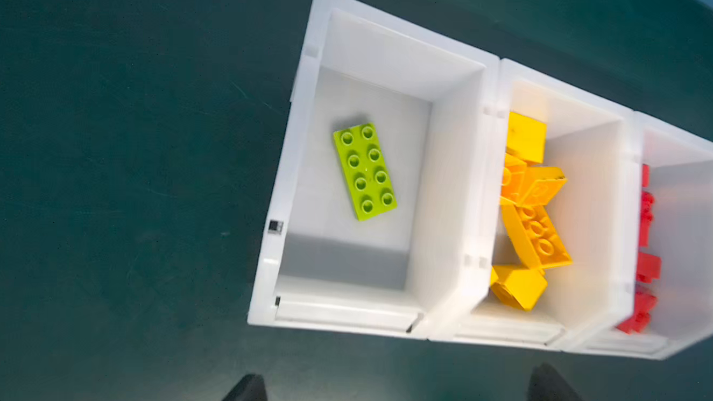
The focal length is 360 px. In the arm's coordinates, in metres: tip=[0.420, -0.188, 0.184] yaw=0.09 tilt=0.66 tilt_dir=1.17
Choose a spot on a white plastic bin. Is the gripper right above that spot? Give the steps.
White plastic bin: at (449, 181)
Spot straight below the gripper: (313, 291)
Offset right in the picture ~ 0.086 m
Offset up in the picture ~ 0.064 m
Picture right, in the arm's axes = (cos(yaw), sin(yaw)) = (cos(0.09), sin(0.09)) = (0.996, 0.090)
Picture up, in the arm's axes = (-sin(yaw), cos(yaw)) = (-0.090, 0.996)
Move = offset right * picture right + offset up * picture up = 0.086 * (0.996, 0.090) + 0.064 * (-0.090, 0.996) = (0.080, 0.071) m
Goal = tip + move = (0.420, -0.188) + (0.080, 0.071) = (0.500, -0.117) m
Distance to move = sqrt(0.080**2 + 0.071**2) = 0.107 m
Lined up (within 0.02 m)? 0.107 >= 0.02, so no
